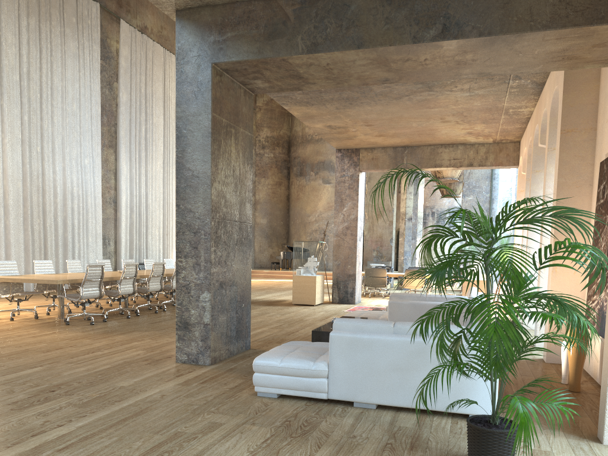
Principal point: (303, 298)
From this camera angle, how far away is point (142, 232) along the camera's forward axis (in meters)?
18.4

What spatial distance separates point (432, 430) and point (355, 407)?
752 mm

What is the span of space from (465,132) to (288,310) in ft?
17.4

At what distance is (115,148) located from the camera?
1717 cm

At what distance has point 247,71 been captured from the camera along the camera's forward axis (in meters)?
5.76

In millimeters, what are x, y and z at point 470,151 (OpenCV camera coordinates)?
(3839, -3385, 12026)

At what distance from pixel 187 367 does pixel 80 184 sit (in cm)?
1186

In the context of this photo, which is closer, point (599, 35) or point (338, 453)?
point (338, 453)

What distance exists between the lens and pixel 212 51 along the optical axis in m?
5.53

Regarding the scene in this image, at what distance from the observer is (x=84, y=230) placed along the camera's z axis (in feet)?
51.5

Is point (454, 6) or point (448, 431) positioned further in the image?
point (454, 6)

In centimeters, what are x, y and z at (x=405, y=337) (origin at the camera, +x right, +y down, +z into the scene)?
(82, 31, 421)

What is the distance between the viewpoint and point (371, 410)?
4289 mm

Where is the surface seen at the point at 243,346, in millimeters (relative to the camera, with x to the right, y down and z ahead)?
(-771, 613, 6674)

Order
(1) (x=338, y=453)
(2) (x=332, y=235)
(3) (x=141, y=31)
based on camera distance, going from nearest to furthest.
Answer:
1. (1) (x=338, y=453)
2. (3) (x=141, y=31)
3. (2) (x=332, y=235)

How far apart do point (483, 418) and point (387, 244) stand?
16753 millimetres

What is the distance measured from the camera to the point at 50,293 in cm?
1458

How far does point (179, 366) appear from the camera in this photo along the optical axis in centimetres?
578

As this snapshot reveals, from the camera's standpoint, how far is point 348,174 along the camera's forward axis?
1293cm

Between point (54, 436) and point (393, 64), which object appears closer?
point (54, 436)

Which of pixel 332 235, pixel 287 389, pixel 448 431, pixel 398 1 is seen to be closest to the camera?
pixel 448 431

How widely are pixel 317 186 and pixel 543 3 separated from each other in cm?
2271

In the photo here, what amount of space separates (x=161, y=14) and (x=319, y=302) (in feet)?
44.7
